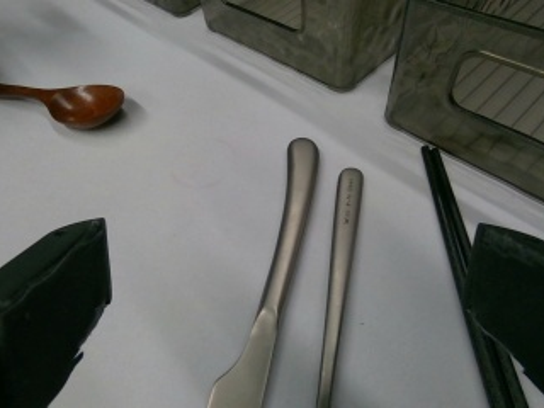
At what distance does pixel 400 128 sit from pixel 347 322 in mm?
120

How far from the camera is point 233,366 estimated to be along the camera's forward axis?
153 mm

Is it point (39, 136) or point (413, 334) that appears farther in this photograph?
point (39, 136)

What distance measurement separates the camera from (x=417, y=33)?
0.578 feet

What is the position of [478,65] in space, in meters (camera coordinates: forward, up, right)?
(0.248, 0.090, 0.134)

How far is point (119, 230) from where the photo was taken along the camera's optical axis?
0.199 meters

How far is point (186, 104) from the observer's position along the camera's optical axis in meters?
0.256

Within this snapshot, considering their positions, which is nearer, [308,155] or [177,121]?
[308,155]

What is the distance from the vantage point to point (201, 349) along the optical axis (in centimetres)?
15.9

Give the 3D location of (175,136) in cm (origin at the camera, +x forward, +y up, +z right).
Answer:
(23.8, 4.4, -6.3)

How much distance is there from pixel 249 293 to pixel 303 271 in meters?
0.028

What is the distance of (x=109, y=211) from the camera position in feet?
0.681

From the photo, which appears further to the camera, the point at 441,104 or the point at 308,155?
the point at 308,155

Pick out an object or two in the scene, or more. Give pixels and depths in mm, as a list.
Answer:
- knife (288,221): 189 mm
- fork (339,255): 175 mm
- chopsticks (454,221): 183 mm

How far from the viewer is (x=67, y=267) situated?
0.066 m

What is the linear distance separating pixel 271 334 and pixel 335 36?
0.170 m

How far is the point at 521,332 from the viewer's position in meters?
0.076

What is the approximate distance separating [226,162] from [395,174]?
95 mm
